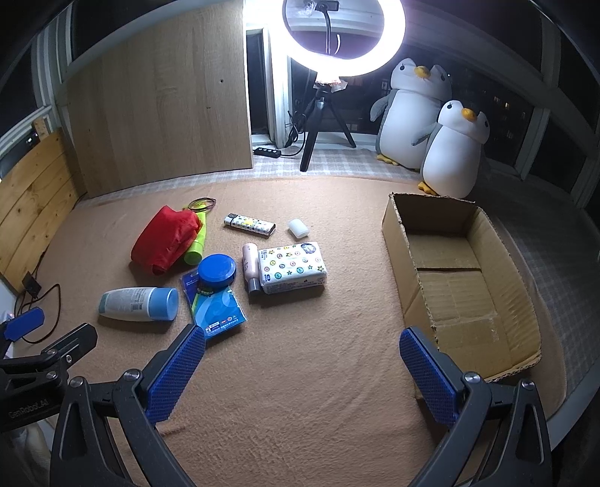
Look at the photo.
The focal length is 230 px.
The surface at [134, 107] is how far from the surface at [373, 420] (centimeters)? 70.3 cm.
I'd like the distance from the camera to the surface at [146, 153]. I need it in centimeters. 42.2 cm.
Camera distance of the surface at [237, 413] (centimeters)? 18.6 cm.
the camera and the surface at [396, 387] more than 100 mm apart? Yes.
